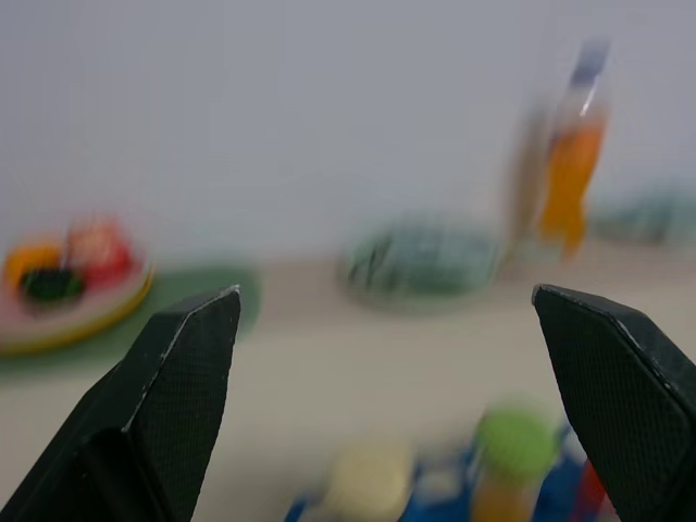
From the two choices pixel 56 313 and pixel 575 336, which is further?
pixel 56 313

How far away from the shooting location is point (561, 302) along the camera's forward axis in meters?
0.089

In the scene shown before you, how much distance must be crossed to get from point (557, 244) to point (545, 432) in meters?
0.443

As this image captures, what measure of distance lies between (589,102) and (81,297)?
2.050 ft

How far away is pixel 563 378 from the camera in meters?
0.089

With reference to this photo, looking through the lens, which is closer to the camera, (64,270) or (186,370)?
(186,370)

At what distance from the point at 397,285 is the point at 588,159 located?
28.5 cm

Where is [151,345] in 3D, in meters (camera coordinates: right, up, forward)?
(-0.031, -0.013, 0.069)

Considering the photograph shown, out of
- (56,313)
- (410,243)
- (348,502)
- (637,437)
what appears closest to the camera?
(637,437)

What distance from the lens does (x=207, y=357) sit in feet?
0.265

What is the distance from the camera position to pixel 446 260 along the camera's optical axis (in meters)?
0.496

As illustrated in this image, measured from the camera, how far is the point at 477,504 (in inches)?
8.09

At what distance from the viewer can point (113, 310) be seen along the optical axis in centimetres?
46.4

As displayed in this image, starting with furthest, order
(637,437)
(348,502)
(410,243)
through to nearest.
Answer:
(410,243) → (348,502) → (637,437)

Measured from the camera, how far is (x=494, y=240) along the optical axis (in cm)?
53.6

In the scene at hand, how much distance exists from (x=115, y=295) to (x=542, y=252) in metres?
0.533

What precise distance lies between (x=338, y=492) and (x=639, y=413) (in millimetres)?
135

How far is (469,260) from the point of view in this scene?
495mm

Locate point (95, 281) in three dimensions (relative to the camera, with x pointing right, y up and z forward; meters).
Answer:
(-0.292, -0.022, 0.496)

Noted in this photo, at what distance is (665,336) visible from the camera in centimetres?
6.9

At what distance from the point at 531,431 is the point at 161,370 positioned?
178 millimetres

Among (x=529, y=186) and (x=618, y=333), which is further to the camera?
(x=529, y=186)

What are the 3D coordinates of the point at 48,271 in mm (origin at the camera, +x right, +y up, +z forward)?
(-321, -10, 460)
